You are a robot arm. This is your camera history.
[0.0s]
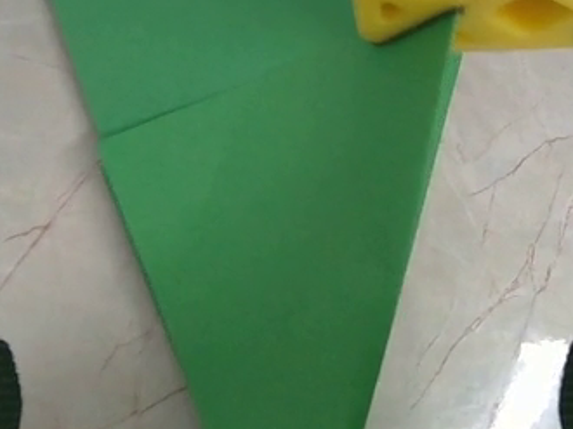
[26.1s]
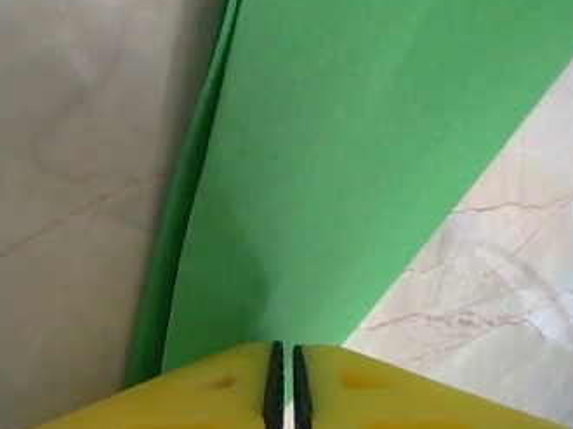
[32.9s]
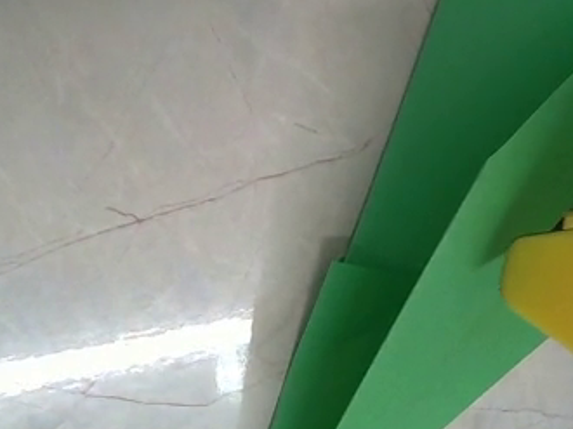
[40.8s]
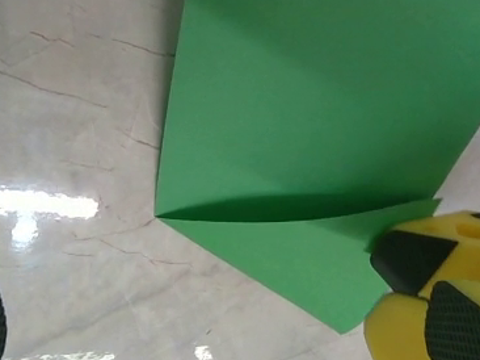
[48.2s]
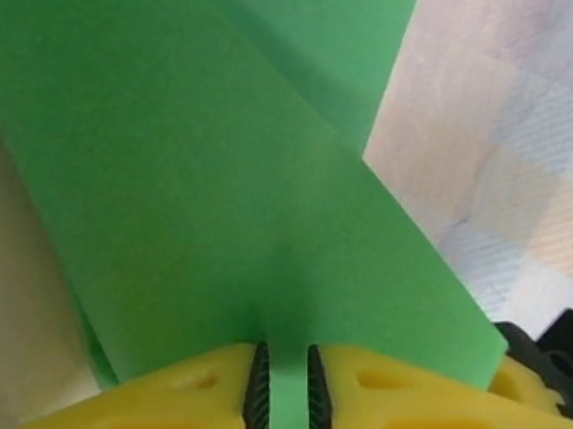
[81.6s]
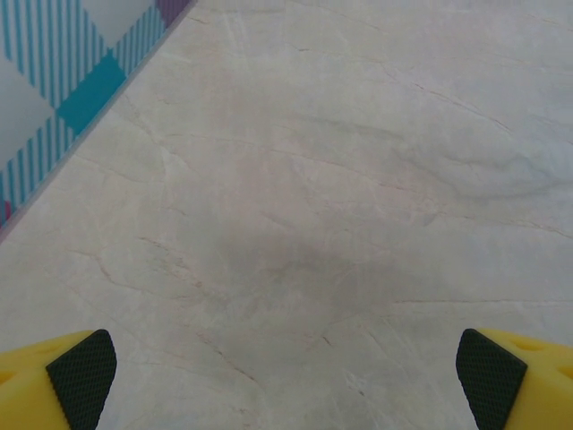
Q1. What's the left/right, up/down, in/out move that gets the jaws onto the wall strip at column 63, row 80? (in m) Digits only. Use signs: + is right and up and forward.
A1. (-0.198, +0.044, +0.269)

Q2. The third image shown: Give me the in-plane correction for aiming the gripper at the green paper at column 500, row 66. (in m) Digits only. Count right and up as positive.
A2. (+0.058, +0.006)

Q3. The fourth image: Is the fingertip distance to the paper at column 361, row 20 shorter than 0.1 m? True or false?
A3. True.

